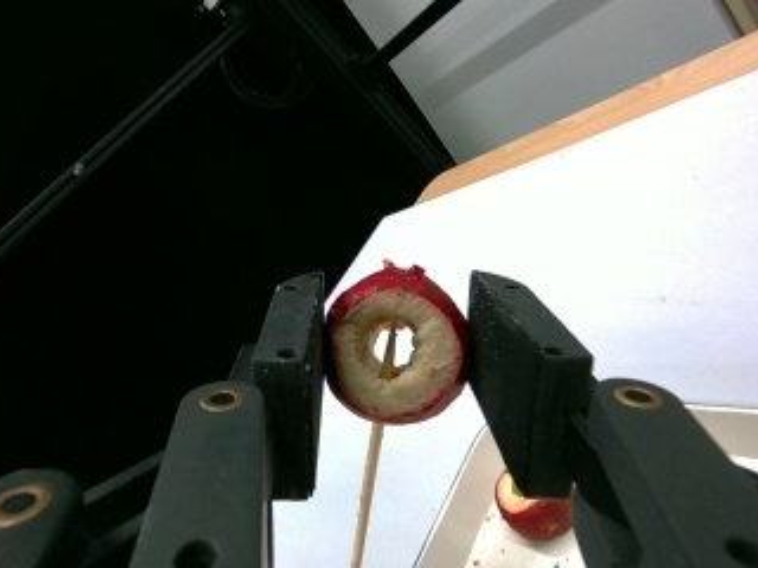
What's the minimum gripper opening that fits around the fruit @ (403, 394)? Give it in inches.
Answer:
0.9 in.
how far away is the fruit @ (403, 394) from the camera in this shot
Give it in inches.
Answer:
3.4 in.
